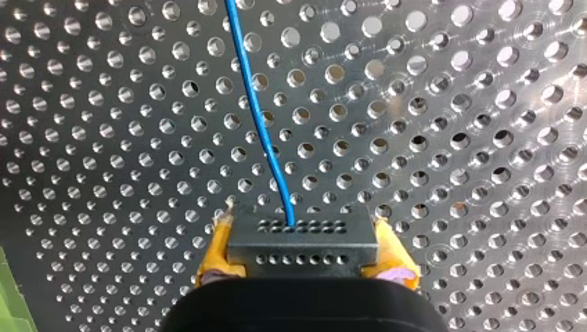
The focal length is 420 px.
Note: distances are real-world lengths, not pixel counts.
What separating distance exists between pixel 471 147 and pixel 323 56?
3.50 inches

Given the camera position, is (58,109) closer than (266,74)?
No

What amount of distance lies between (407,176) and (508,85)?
0.215 ft

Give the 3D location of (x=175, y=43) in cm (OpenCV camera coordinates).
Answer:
(-6.4, -7.1, 22.1)

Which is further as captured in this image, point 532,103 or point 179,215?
point 179,215

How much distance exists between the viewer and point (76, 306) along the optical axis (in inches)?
13.05

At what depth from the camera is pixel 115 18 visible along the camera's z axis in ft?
0.728

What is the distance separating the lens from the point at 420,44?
198mm

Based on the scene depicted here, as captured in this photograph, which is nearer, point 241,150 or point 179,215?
point 241,150

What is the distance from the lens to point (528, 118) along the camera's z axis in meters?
0.203

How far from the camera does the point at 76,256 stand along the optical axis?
30.2 cm

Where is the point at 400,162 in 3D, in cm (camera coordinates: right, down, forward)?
(5.8, -0.8, 22.8)

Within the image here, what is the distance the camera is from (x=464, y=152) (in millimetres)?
216

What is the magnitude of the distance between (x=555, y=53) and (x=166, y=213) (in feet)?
0.765

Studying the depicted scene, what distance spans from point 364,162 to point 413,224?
0.047 metres

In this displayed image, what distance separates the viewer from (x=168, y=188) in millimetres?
261

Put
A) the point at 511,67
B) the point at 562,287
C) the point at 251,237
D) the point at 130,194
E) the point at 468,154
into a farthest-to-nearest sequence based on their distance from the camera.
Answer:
the point at 130,194 → the point at 562,287 → the point at 468,154 → the point at 511,67 → the point at 251,237

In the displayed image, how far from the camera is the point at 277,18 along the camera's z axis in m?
0.206

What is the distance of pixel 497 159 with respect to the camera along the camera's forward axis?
0.703 feet

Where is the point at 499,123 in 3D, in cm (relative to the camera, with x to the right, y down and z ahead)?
(10.0, -2.7, 20.6)

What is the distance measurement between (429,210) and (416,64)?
82 mm

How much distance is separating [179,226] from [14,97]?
4.98 inches

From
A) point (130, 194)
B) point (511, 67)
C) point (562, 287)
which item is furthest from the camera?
point (130, 194)
